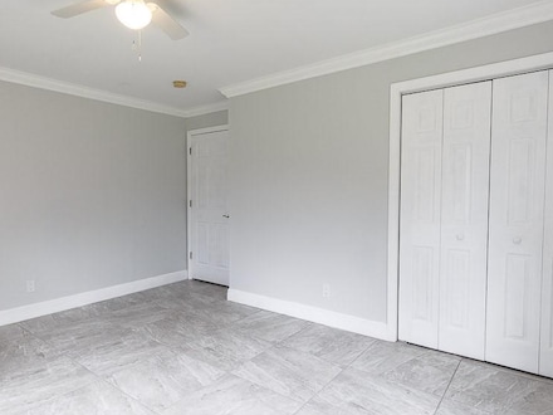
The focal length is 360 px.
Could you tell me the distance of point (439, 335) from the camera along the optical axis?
295 centimetres

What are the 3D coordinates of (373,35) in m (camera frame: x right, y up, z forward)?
(0.72, 1.30, 2.78)

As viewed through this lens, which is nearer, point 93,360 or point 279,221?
point 93,360

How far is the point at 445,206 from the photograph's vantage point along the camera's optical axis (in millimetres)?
2891

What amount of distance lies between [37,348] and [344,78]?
11.5 ft

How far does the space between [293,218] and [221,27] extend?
6.15 ft

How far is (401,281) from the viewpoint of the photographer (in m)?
3.09

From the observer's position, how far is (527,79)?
8.46ft

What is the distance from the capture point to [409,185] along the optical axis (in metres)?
3.03

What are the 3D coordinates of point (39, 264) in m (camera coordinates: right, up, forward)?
(-2.45, -0.59, 3.44)

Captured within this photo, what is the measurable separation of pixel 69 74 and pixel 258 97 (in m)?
1.92

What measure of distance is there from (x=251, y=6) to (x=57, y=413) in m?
2.73

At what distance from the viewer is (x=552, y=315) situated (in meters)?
2.55

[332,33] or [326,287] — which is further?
[326,287]

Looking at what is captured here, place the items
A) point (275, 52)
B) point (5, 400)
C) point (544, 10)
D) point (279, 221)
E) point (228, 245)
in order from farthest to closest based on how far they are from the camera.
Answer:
1. point (228, 245)
2. point (279, 221)
3. point (275, 52)
4. point (544, 10)
5. point (5, 400)

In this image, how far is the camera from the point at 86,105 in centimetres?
381

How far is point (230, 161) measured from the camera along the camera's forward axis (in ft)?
13.4

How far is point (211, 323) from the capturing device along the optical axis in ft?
11.2

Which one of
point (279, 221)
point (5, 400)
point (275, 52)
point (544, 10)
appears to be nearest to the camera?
point (5, 400)

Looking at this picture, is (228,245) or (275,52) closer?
(275,52)

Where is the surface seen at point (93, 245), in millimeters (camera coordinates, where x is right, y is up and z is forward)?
(-2117, -441, 3910)

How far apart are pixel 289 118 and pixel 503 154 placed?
5.95 ft

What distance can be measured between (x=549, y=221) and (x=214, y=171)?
356 cm
